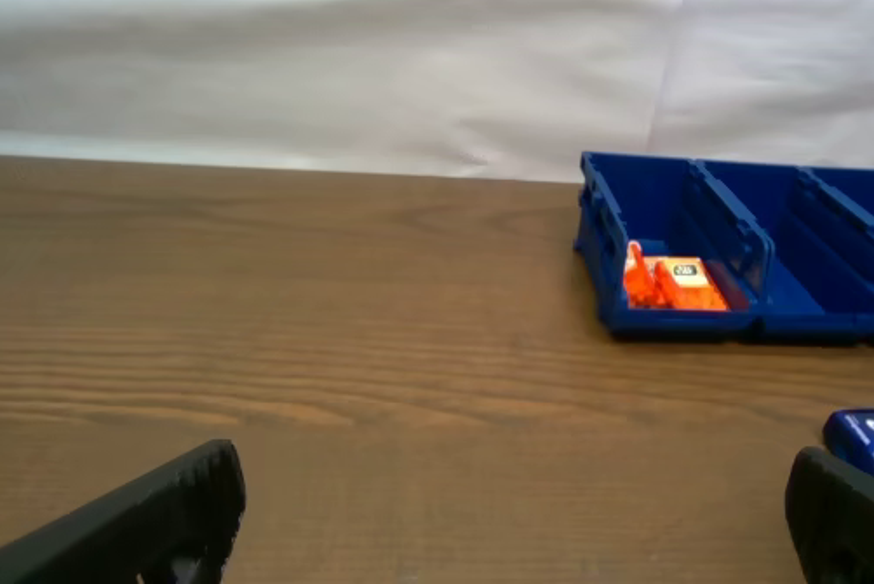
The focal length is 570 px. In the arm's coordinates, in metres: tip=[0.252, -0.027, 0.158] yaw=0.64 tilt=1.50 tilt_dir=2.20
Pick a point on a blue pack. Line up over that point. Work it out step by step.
Blue pack: pixel (869, 438)
Where the gripper would land: below the picture
Error right in the picture ≈ 0.203 m
Error up in the picture ≈ 0.161 m
Picture right, in the arm's axes = (cos(yaw), sin(yaw)) = (cos(0.64), sin(0.64)) = (0.802, 0.597)
Picture up, in the arm's axes = (-sin(yaw), cos(yaw)) = (-0.597, 0.802)
Move = error right × picture right + error up × picture up = 0.203 × (0.802, 0.597) + 0.161 × (-0.597, 0.802) = (0.067, 0.250) m
Target = tip + move = (0.252, -0.027) + (0.067, 0.250) = (0.319, 0.223) m
Distance to move = √(0.067² + 0.250²) = 0.259 m
Lined up before moving (within 0.02 m)? 0.259 ≥ 0.02, so no
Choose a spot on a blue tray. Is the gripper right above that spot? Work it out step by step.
Blue tray: pixel (850, 258)
Where the gripper would land: below the picture
Error right in the picture ≈ 0.254 m
Error up in the picture ≈ 0.317 m
Picture right, in the arm's axes = (cos(yaw), sin(yaw)) = (cos(0.64), sin(0.64)) = (0.802, 0.597)
Picture up, in the arm's axes = (-sin(yaw), cos(yaw)) = (-0.597, 0.802)
Move = error right × picture right + error up × picture up = 0.254 × (0.802, 0.597) + 0.317 × (-0.597, 0.802) = (0.014, 0.406) m
Target = tip + move = (0.252, -0.027) + (0.014, 0.406) = (0.266, 0.379) m
Distance to move = √(0.014² + 0.406²) = 0.406 m
Lined up (within 0.02 m)? 0.406 ≥ 0.02, so no
